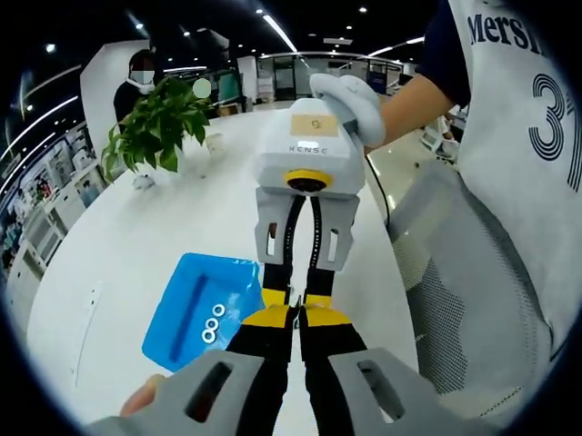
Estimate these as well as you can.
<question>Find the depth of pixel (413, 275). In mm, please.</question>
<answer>280</answer>
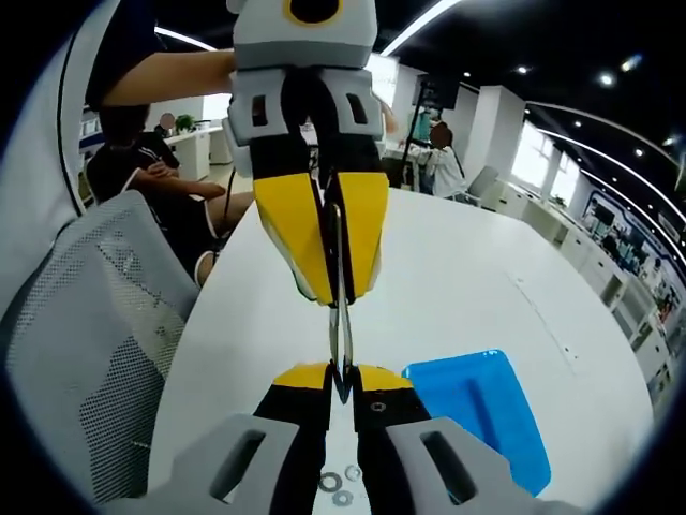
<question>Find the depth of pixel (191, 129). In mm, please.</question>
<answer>2645</answer>
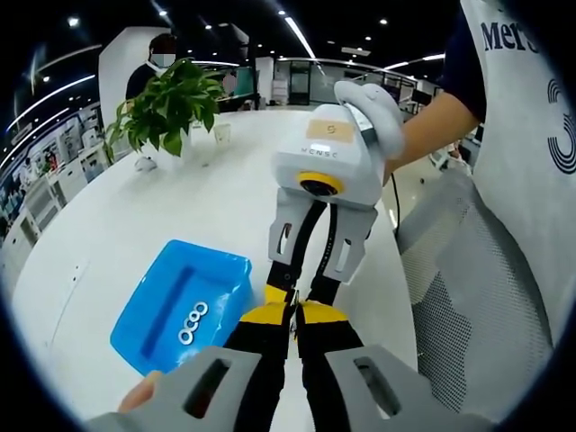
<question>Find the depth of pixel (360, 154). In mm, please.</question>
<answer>88</answer>
